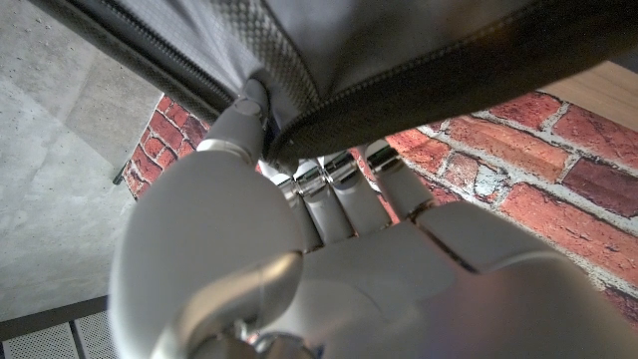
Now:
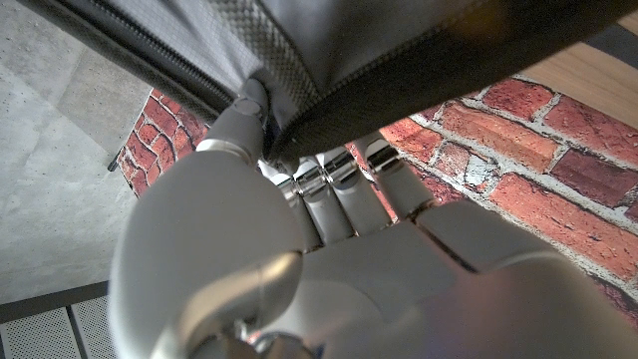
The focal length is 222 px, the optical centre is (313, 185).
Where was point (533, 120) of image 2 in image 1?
[542, 129]
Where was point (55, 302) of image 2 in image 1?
[58, 317]
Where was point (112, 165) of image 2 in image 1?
[117, 178]
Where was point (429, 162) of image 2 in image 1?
[437, 172]
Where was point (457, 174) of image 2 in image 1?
[466, 184]
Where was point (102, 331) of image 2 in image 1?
[104, 343]
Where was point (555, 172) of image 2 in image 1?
[567, 181]
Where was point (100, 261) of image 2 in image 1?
[104, 275]
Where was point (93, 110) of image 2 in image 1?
[100, 125]
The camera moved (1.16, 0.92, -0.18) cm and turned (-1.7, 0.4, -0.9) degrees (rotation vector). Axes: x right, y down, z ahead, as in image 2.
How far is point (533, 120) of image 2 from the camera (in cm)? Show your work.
Same point in image 1: (542, 129)
Lens distortion: small
With the camera's turn undone = (542, 129) rotated by (1.7, -0.4, 0.9) degrees = (541, 126)
Disparity in x = 541 − 533 = 8 px, too small to triangulate
Depth by eye ≈ 36.8 cm
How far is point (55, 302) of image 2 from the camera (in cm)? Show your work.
Same point in image 1: (58, 317)
Lens distortion: small, but non-square pixels can throw off triangulation
Depth by eye ≈ 100.7 cm
